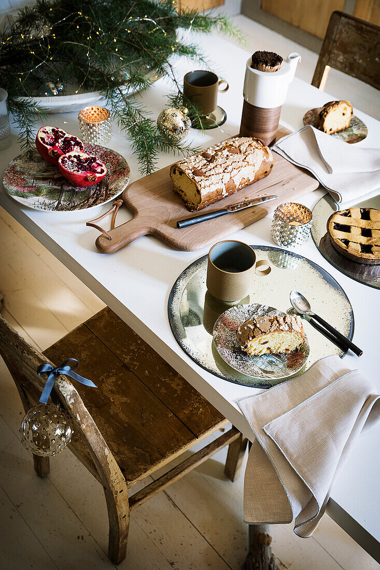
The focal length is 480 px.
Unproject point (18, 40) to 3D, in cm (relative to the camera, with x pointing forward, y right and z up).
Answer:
(142, -51, 73)

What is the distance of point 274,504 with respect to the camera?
734 millimetres

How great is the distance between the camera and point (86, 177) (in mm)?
1141

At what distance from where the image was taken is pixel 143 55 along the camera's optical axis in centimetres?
142

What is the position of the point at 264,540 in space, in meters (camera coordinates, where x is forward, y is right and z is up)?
(1.29, 0.20, -0.69)

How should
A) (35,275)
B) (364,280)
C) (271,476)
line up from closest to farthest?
1. (271,476)
2. (364,280)
3. (35,275)

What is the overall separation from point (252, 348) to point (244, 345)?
2 cm

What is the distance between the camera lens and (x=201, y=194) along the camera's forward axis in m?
1.08

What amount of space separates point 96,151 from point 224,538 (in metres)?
1.14

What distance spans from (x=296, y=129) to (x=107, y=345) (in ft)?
2.69

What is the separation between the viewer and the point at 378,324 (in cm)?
93

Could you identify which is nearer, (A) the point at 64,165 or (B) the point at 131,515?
(A) the point at 64,165

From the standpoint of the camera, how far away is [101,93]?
1.34m

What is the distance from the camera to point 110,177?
1194mm

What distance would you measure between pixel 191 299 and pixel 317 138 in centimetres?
61

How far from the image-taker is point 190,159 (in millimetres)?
1123

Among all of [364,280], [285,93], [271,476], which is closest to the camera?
[271,476]

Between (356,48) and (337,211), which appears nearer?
(337,211)

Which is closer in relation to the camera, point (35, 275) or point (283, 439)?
point (283, 439)

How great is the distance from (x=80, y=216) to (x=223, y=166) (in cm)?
36

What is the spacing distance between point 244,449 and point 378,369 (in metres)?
0.64

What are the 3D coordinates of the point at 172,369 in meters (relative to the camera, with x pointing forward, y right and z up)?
(1.20, -0.04, -0.21)

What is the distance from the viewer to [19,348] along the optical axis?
77cm
